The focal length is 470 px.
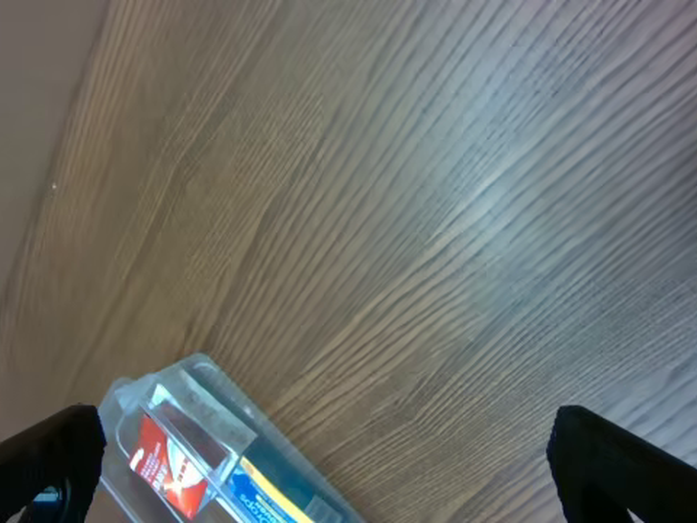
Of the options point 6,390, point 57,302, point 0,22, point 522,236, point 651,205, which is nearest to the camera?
point 651,205

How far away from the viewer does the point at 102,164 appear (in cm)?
48.4

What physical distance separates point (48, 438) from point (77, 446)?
1.0 centimetres

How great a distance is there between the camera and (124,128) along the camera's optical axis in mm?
458

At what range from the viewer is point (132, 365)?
0.538 metres

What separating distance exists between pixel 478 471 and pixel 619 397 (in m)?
0.122

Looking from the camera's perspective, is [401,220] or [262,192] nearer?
[401,220]

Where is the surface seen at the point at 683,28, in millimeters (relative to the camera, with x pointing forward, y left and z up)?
(265, -181, 127)

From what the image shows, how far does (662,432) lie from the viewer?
1.037ft

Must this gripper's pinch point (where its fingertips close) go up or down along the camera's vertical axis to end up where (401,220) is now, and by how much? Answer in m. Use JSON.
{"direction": "up", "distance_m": 0.066}

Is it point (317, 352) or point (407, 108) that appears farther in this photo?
point (317, 352)

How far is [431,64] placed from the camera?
32.3cm

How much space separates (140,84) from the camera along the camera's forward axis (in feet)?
1.434

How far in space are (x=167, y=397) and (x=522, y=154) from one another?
37.3 centimetres

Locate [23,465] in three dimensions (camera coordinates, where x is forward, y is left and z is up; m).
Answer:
(0.069, 0.050, -0.031)

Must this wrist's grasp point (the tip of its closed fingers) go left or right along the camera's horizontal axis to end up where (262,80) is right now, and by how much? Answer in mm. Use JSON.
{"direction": "left", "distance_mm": 65}

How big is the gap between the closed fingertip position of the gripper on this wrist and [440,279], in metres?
0.272

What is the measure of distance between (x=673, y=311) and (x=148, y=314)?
46.7 cm

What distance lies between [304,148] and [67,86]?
287 millimetres

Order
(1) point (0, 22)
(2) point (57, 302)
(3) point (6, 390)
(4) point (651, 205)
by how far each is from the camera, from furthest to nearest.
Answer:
(3) point (6, 390), (2) point (57, 302), (1) point (0, 22), (4) point (651, 205)

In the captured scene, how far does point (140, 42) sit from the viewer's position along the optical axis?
1.396 feet

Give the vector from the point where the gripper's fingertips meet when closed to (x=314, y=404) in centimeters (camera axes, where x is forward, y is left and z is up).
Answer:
(34.0, 2.6, -9.8)

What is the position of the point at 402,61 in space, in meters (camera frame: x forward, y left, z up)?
(0.330, -0.038, 0.139)

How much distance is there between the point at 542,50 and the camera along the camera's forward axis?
29.4cm

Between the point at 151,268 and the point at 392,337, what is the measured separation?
0.885 ft

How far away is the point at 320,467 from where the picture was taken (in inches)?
17.68

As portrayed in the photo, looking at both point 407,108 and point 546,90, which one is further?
point 407,108
